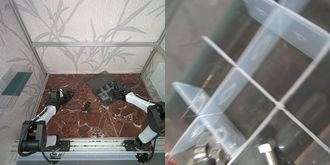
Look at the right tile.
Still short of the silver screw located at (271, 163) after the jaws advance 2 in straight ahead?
No.
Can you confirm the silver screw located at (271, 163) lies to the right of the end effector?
Yes.
